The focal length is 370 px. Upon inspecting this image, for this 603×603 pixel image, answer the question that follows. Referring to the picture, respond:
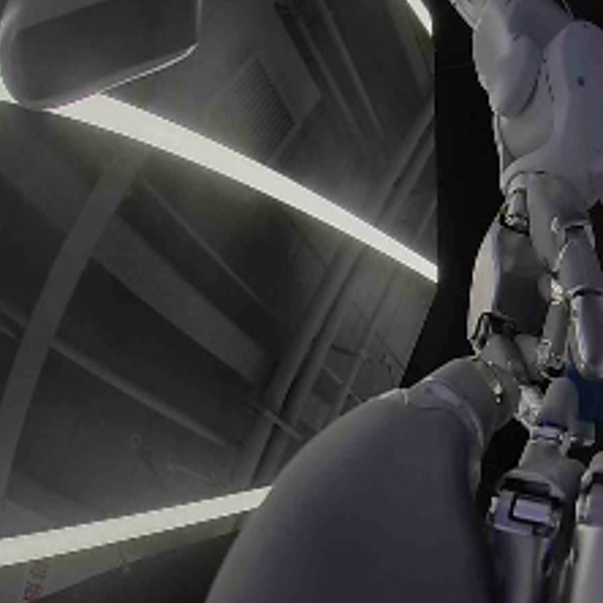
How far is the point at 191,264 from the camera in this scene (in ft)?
7.75

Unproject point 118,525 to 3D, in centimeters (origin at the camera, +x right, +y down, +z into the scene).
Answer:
(-81.9, 66.9, 141.8)

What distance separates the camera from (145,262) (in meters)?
2.15

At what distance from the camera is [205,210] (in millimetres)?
2331

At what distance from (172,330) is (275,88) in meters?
1.29

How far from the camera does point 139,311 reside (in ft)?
7.22

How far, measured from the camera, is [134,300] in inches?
85.22

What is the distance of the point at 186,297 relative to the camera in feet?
7.82

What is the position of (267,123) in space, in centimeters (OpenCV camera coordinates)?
(-24.2, -86.0, 230.0)

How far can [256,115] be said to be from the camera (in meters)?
2.25

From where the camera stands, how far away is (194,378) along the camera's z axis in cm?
256.8

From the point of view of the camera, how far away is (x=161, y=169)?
2091 mm

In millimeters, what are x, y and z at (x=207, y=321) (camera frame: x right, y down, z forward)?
(-623, 89, 2539)
